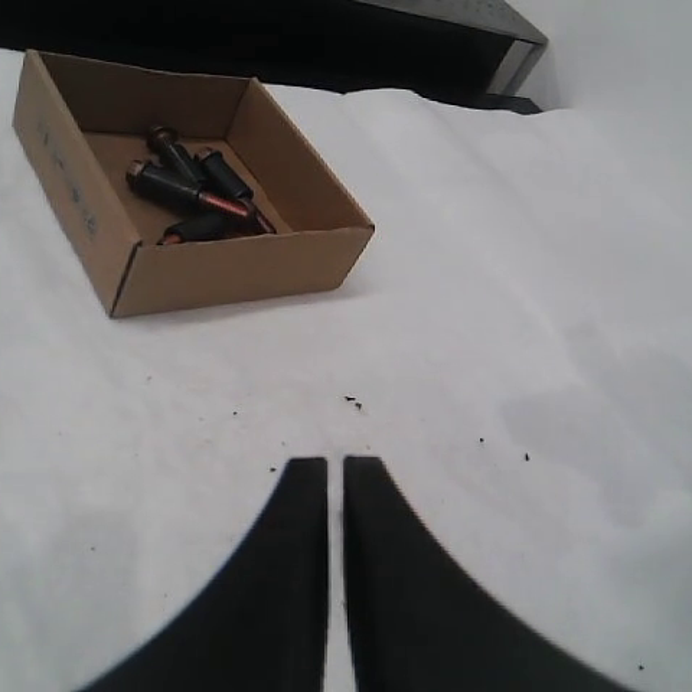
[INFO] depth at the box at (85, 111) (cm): 42
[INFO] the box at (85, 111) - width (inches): 7
